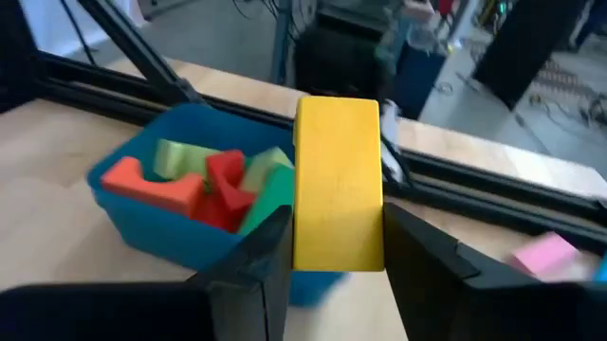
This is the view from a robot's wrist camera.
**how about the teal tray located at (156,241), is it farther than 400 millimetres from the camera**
No

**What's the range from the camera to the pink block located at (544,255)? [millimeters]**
284 millimetres

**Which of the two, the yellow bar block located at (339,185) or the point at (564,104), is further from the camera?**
The point at (564,104)

